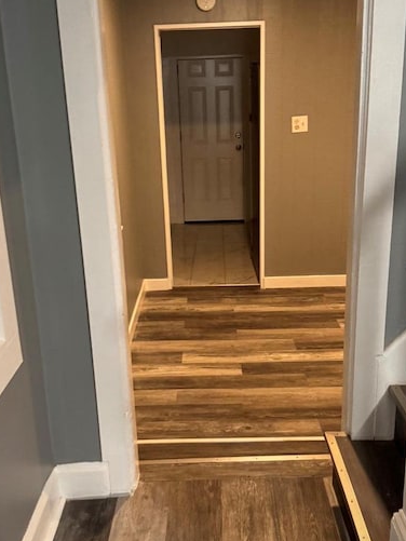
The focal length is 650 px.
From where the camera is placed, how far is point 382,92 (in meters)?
2.07

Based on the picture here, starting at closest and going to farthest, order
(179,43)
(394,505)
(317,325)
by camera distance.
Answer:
1. (394,505)
2. (317,325)
3. (179,43)

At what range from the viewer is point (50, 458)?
7.70 feet

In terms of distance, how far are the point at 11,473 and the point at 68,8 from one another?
1410 mm

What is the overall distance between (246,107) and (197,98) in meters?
0.55

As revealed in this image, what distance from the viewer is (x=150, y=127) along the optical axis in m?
4.82

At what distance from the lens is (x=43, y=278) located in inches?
88.3

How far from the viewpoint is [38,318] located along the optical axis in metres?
2.27

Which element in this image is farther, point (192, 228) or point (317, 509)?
point (192, 228)

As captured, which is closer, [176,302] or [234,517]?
[234,517]

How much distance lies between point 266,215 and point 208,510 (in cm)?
289

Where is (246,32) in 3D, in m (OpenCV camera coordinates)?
(0.45, -2.46, 6.91)

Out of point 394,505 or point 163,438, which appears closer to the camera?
point 394,505

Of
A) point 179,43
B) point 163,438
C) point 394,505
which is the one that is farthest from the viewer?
point 179,43

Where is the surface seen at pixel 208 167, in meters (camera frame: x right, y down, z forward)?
(0.07, -1.16, 7.50)

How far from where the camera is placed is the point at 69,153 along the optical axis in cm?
214

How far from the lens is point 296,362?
3.65m

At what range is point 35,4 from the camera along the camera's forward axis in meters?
2.04

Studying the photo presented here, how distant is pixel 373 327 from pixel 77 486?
1234 millimetres

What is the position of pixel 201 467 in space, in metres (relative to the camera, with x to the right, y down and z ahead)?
(-0.01, 0.80, 2.63)

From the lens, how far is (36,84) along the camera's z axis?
2.09m

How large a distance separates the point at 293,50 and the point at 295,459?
3047mm

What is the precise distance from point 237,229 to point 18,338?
545 centimetres
